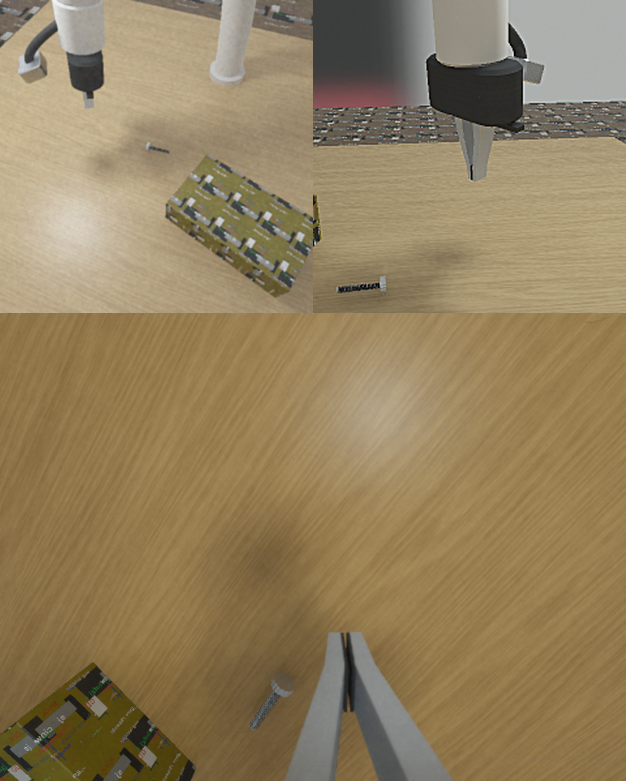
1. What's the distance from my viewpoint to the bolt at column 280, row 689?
About 23.9 cm.
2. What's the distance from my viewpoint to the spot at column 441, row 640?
About 23.9 cm.
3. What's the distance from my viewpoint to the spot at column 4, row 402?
About 22.1 cm.
